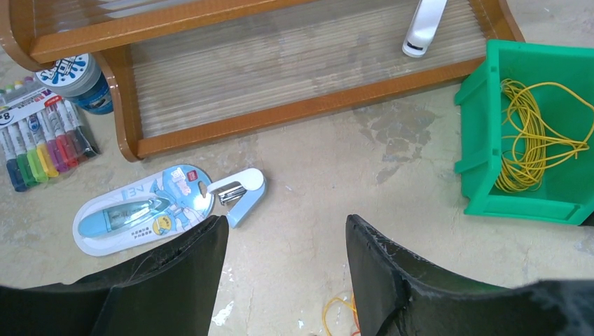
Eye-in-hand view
The vertical direction in the picture that takes the paint pot located at (75, 78) to the marker pack located at (48, 143) is down.
Vertical direction of the green bin located at (525, 62) from the marker pack located at (48, 143) in the frame: up
For the green bin located at (525, 62) to get to the marker pack located at (48, 143), it must be dragged across the image to the left.
Since the paint pot located at (75, 78) won't move, the green bin located at (525, 62) must go to the left in the image to meet it.
